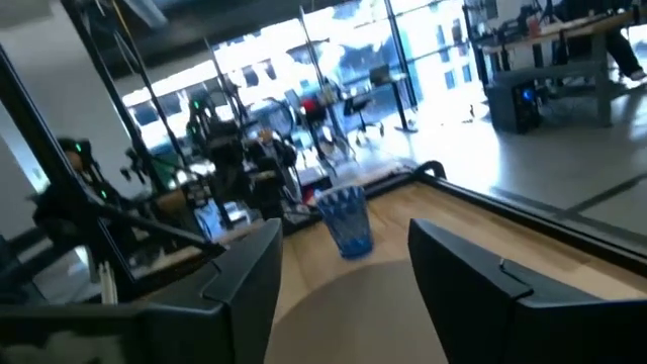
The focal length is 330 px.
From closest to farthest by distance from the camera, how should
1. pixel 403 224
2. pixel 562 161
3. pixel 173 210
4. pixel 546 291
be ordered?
pixel 546 291, pixel 403 224, pixel 173 210, pixel 562 161

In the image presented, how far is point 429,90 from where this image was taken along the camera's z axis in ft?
16.154

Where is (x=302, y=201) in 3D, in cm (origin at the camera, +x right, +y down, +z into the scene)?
(-4.9, 5.9, 84.3)

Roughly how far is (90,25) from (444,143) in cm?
331.2

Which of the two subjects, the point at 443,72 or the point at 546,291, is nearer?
the point at 546,291

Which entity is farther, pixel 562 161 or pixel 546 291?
pixel 562 161

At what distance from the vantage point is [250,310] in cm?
7.2

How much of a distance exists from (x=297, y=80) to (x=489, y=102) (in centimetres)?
249.5

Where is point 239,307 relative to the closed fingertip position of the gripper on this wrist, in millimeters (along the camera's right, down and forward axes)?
(-27, 7, -45)

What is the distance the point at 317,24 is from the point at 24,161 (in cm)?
371.1

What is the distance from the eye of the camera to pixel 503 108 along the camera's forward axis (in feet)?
10.777

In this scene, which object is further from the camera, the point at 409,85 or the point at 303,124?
the point at 409,85

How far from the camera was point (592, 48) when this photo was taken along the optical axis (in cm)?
263.3

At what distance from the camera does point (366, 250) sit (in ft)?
1.959

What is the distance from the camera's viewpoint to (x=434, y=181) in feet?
2.486

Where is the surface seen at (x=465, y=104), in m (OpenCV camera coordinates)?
(1.995, -1.029, 4.545)

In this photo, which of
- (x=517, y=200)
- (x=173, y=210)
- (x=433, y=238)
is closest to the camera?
(x=433, y=238)

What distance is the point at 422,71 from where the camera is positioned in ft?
15.948

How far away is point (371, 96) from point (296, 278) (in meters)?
4.563

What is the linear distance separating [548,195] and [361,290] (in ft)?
6.864

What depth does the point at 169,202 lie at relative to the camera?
1.711 m

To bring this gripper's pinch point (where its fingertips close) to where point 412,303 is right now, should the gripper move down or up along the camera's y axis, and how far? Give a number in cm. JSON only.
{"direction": "down", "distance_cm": 15.0}

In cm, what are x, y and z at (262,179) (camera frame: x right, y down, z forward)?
(-11.2, 0.1, 61.5)

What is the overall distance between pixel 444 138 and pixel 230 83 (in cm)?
283.1

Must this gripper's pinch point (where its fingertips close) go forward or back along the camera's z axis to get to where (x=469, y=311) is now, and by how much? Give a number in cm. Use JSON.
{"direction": "back", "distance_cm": 3.8}

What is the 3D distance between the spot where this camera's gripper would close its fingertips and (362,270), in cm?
46.8

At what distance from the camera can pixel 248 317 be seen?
0.230 feet
